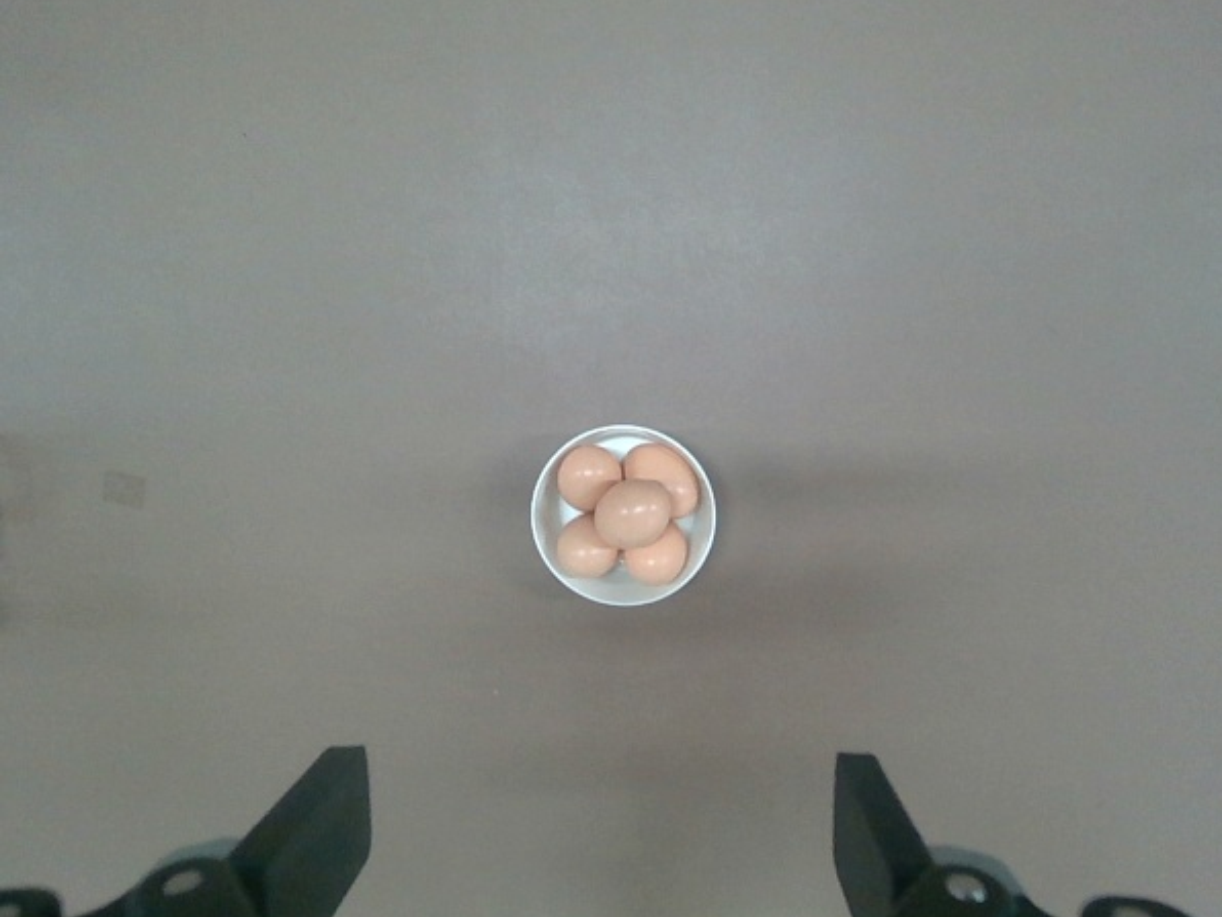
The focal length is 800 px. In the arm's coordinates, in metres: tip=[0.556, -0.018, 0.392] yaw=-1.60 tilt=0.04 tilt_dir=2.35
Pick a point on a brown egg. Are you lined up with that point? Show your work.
Brown egg: at (648, 460)
Where the gripper would land: (655, 497)
Error right in the image ~ -0.004 m
Error up in the image ~ 0.022 m
Image right, in the arm's axes = (cos(yaw), sin(yaw)) = (cos(-1.60), sin(-1.60)) = (-0.029, -1.000)
Image up, in the arm's axes = (-sin(yaw), cos(yaw)) = (1.000, -0.029)
Move = error right * image right + error up * image up = -0.004 * (-0.029, -1.000) + 0.022 * (1.000, -0.029) = (0.022, 0.003) m
Goal = tip + move = (0.556, -0.018) + (0.022, 0.003) = (0.578, -0.015) m
Length of the move = sqrt(0.022**2 + 0.003**2) = 0.022 m
Lined up (within 0.02 m)? 0.022 >= 0.02, so no
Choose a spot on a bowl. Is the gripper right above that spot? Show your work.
Bowl: at (618, 587)
Where the gripper would land: (655, 497)
Error right in the image ~ -0.026 m
Error up in the image ~ -0.062 m
Image right, in the arm's axes = (cos(yaw), sin(yaw)) = (cos(-1.60), sin(-1.60)) = (-0.029, -1.000)
Image up, in the arm's axes = (-sin(yaw), cos(yaw)) = (1.000, -0.029)
Move = error right * image right + error up * image up = -0.026 * (-0.029, -1.000) + (-0.062) * (1.000, -0.029) = (-0.061, 0.028) m
Goal = tip + move = (0.556, -0.018) + (-0.061, 0.028) = (0.495, 0.010) m
Length of the move = sqrt((-0.061)**2 + 0.028**2) = 0.067 m
Lined up (within 0.02 m)? 0.067 >= 0.02, so no
